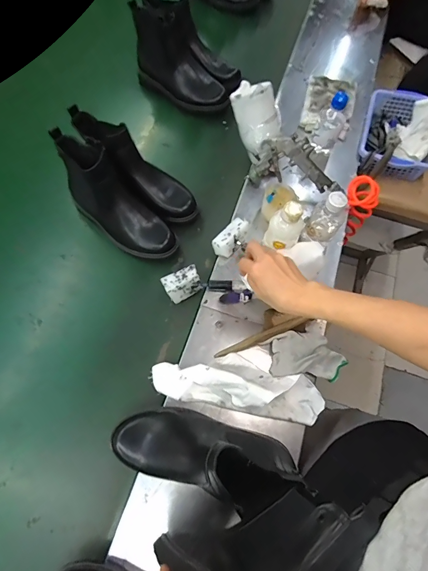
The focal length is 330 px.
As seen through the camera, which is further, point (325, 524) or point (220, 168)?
point (220, 168)

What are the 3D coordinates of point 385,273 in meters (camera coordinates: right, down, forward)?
(0.797, -0.057, 1.524)

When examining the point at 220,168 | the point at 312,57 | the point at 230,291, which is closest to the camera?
the point at 230,291

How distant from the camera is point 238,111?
2.169 feet

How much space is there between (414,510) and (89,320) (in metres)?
0.561

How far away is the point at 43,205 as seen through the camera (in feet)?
2.441

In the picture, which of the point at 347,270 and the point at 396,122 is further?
the point at 347,270

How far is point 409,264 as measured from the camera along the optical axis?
58.52 inches

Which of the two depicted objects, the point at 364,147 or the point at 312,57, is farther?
the point at 312,57

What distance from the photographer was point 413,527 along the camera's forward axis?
10.55 inches

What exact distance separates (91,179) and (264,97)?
1.203 ft

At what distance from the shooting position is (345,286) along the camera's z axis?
1532 millimetres

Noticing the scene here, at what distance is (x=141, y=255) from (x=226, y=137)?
0.390m

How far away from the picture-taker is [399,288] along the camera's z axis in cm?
153.0

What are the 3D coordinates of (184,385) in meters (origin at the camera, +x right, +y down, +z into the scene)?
(-0.047, 0.159, 0.530)

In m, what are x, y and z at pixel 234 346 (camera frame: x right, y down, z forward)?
(0.036, 0.106, 0.577)

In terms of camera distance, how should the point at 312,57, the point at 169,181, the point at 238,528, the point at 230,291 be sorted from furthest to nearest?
the point at 312,57, the point at 169,181, the point at 230,291, the point at 238,528

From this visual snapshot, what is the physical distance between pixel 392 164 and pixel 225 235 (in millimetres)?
443

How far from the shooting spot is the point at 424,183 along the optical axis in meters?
0.794

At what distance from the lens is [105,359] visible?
635 millimetres

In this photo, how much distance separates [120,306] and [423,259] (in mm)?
1393

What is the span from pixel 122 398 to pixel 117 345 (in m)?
0.098

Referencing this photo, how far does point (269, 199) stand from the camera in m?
0.648
